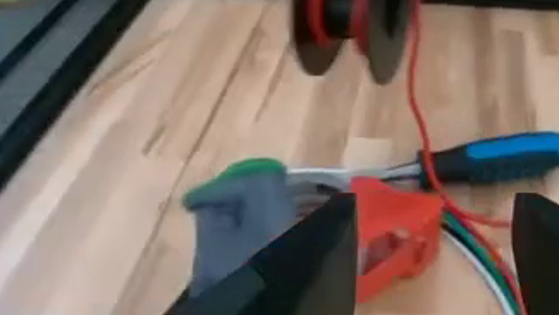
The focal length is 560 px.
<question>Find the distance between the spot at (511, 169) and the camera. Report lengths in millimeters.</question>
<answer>Its depth is about 413 mm.</answer>
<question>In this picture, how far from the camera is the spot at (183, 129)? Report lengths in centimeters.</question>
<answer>Estimated at 52.4 cm.</answer>
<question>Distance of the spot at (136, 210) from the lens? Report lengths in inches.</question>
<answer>I'd say 18.3 in.</answer>
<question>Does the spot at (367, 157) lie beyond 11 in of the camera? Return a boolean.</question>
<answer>True</answer>
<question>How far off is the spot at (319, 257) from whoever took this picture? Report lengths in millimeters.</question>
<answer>The spot at (319, 257) sits about 75 mm away.</answer>
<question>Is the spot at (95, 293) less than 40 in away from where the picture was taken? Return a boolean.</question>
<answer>True</answer>
